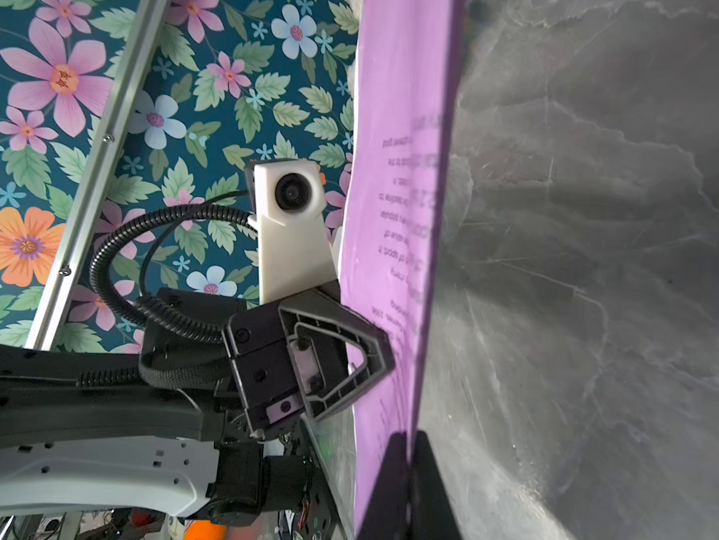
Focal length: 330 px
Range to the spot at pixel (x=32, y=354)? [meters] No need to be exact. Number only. 0.28
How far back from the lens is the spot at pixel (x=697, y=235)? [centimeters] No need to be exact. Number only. 17
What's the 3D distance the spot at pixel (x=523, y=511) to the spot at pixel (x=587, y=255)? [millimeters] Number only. 177
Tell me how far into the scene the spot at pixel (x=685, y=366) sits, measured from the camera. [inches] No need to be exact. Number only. 6
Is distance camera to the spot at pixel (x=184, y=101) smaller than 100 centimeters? yes
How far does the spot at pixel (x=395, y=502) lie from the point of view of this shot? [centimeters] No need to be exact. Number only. 7
